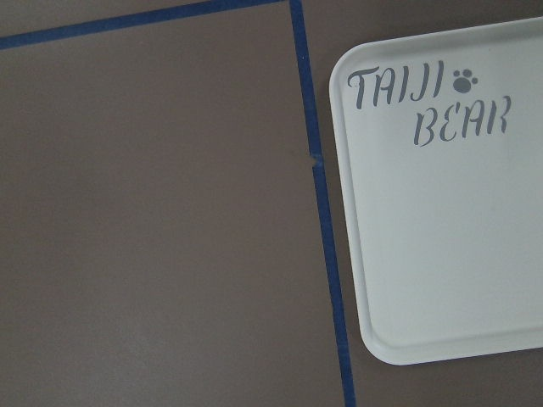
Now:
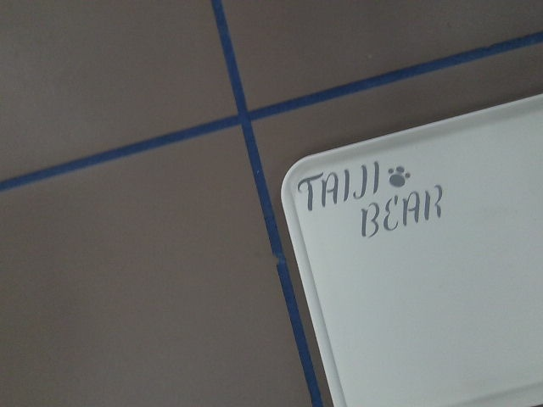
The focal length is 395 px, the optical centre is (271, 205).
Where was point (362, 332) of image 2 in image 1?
[399, 252]
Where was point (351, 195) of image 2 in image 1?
[408, 96]
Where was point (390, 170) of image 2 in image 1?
[456, 73]
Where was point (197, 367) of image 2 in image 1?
[212, 272]
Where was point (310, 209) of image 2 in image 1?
[358, 108]
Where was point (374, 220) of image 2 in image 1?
[430, 128]
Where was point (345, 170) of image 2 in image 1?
[405, 66]
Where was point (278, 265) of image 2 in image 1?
[315, 168]
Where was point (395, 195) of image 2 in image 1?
[458, 102]
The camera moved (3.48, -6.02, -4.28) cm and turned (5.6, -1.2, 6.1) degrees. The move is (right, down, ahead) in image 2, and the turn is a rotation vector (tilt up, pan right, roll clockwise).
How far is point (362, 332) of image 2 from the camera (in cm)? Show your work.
Match in image 1: (399, 252)
Lens distortion: small
With the camera's turn undone = (399, 252) rotated by (-5.6, 1.2, -6.1) degrees = (417, 277)
Shift in x = 417 - 362 = 55 px
Pixels from centre = 417 - 271 = 146 px
Depth = (focal length * move right - pixels from centre * move ahead) / shift = (395 * 3.48 - 146 * (-4.28)) / 55 = (1374.6 - (-624.88)) / 55 = 1999.48 / 55 = 36.4 cm
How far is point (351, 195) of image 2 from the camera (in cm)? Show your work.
Match in image 1: (408, 96)
Lens distortion: small
With the camera's turn undone = (408, 96) rotated by (-5.6, 1.2, -6.1) degrees = (404, 122)
Shift in y = 122 - 195 = -73 px
Pixels from centre = 122 - 205 = -83 px
Depth = (focal length * move down - pixels from centre * move ahead) / shift = (395 * (-6.02) - (-83) * (-4.28)) / (-73) = (-2377.9 - 355.24) / (-73) = -2733.14 / (-73) = 37.4 cm
